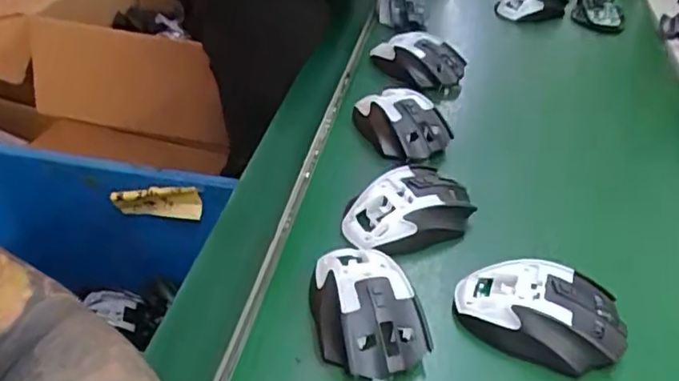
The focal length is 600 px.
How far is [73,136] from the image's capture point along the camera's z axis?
1.160 metres

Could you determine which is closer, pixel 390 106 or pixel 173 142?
pixel 390 106

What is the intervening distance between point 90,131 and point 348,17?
2.052 feet

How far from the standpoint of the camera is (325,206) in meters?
0.533

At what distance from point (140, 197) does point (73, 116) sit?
0.392 metres

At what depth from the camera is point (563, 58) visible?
3.031 ft

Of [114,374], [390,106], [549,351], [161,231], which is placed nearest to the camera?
[114,374]

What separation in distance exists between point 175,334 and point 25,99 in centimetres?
115.3

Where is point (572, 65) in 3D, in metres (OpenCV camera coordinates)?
(0.370, -0.200, 0.950)

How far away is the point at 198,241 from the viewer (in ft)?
2.756

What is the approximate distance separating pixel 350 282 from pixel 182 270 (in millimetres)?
527

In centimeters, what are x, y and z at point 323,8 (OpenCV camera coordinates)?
(-2.0, -22.8, 74.6)

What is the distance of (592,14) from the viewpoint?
0.847 m

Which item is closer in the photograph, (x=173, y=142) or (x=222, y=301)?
(x=222, y=301)

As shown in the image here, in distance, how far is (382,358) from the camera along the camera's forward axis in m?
0.386

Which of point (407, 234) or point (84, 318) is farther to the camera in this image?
point (407, 234)

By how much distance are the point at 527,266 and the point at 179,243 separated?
55.8 cm

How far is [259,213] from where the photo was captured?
0.602m

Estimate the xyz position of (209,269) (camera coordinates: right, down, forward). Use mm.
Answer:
(-114, 69, 520)

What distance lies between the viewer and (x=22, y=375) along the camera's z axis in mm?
289

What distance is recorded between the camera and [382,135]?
0.578 m

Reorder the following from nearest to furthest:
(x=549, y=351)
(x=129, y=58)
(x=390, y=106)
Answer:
1. (x=549, y=351)
2. (x=390, y=106)
3. (x=129, y=58)

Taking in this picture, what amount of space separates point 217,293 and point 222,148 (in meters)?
0.564
